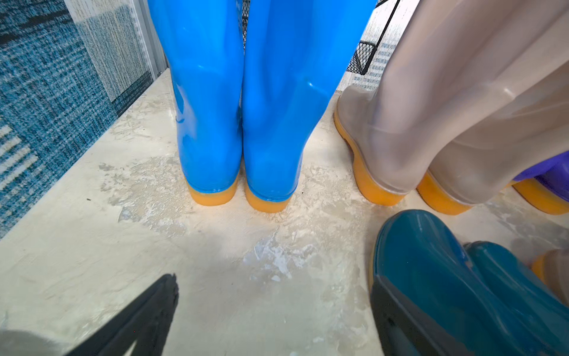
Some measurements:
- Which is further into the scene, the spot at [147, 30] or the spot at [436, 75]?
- The spot at [147, 30]
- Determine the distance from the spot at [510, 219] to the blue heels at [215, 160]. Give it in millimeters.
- 397 mm
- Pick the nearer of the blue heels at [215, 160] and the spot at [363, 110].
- The blue heels at [215, 160]
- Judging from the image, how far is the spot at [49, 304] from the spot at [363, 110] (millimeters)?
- 374 mm
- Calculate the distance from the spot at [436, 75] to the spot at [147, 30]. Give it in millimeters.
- 477 mm
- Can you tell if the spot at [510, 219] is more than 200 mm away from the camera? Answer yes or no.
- Yes
